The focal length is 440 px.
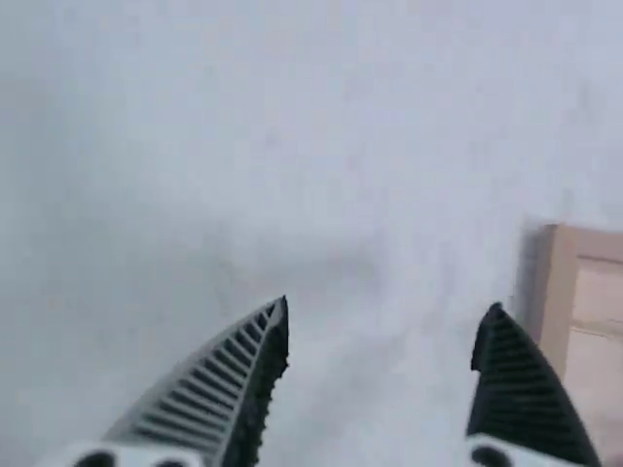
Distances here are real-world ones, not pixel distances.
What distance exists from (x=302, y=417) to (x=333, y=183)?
87 mm

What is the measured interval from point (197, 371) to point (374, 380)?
0.084 m

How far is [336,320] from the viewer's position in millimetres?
163

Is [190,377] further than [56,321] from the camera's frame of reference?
No

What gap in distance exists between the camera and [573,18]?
0.172m

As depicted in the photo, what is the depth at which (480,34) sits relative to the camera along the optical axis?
172 mm

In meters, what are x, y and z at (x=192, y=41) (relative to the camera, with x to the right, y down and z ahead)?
(-0.048, -0.077, 0.178)

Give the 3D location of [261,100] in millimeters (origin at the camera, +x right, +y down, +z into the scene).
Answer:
(-20, -52, 173)

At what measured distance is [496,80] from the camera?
0.558ft

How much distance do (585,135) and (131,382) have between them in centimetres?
19.4

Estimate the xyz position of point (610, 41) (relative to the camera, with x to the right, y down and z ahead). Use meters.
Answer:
(0.117, -0.074, 0.170)

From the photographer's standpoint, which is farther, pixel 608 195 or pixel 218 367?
pixel 608 195

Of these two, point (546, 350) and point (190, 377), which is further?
point (546, 350)

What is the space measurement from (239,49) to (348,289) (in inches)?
4.11

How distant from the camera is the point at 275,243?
167mm

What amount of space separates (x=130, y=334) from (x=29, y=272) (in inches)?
1.84

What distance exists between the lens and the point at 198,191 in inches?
6.70

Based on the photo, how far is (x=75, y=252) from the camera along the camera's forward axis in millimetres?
170

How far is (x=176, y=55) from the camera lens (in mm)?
177

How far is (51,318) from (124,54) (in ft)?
0.353

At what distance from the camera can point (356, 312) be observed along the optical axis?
163 millimetres
